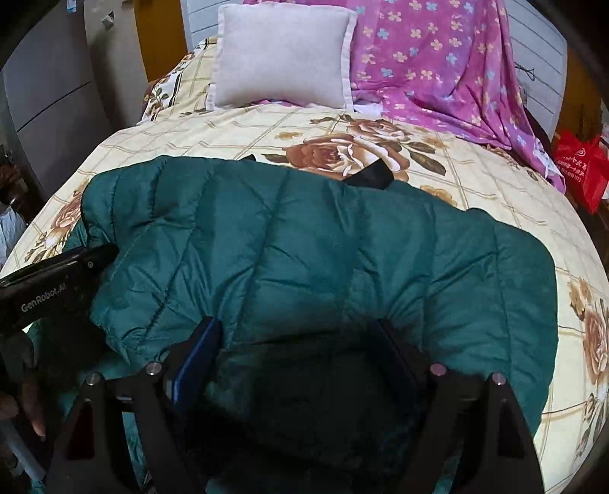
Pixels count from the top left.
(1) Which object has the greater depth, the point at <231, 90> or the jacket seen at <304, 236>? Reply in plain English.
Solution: The point at <231, 90> is further away.
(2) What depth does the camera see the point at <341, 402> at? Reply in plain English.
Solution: Roughly 0.089 m from the viewpoint.
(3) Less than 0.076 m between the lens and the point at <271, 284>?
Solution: no
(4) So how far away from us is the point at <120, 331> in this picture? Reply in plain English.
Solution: The depth is 0.103 m.
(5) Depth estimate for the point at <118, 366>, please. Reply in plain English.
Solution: The point at <118, 366> sits about 0.107 m away.
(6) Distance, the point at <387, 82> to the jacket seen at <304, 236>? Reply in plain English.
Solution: That's roughly 0.779 m.
